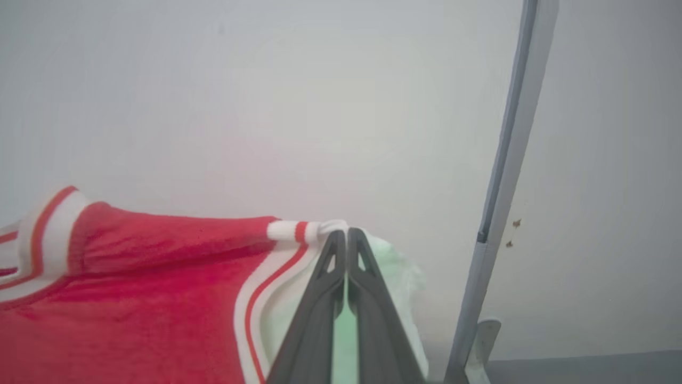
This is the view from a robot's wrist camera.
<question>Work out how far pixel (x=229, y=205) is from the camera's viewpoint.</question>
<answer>Approximately 29.8 cm</answer>
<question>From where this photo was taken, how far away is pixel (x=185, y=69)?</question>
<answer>Approximately 25.0 cm</answer>
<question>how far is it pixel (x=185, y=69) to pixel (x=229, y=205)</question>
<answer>Approximately 14.4 cm</answer>
